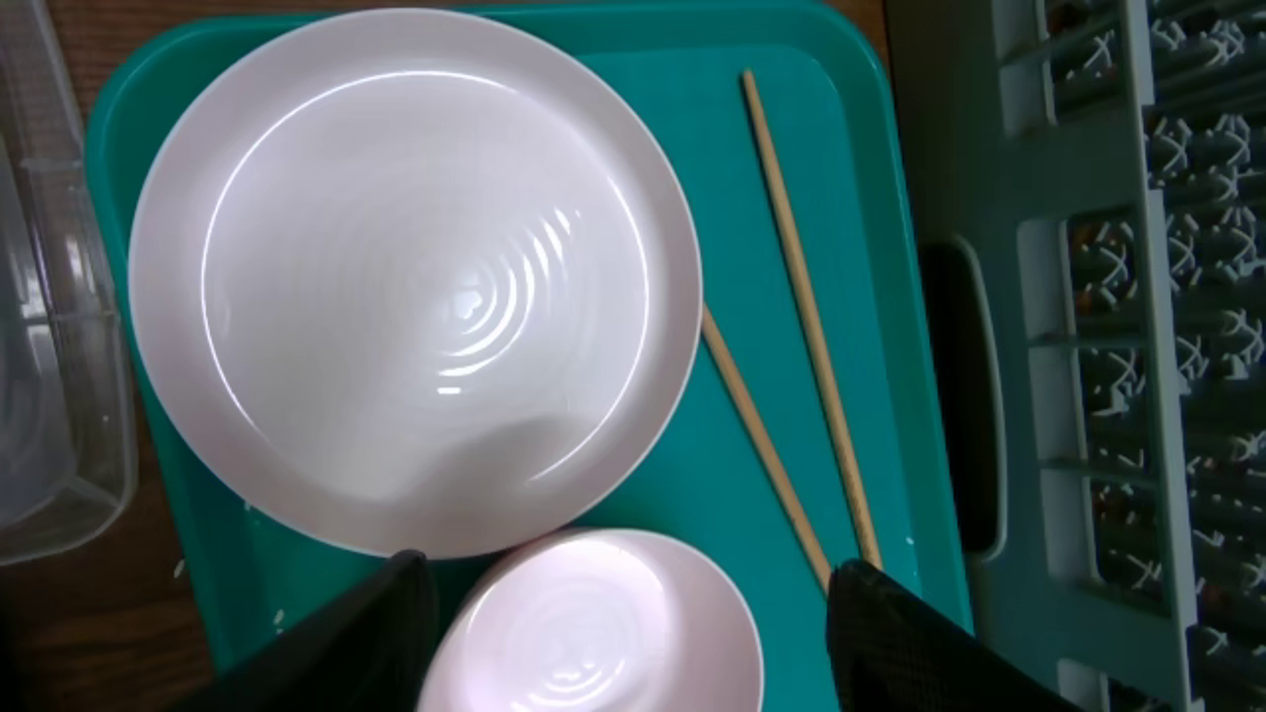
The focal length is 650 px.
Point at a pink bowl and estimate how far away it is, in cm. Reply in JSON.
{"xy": [592, 633], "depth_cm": 25.4}
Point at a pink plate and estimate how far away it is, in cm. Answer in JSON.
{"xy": [414, 277], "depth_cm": 23.2}
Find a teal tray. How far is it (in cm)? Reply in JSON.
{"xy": [869, 258], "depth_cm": 30.2}
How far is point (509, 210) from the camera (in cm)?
24.2
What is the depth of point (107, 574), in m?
0.207
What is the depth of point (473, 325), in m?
0.239
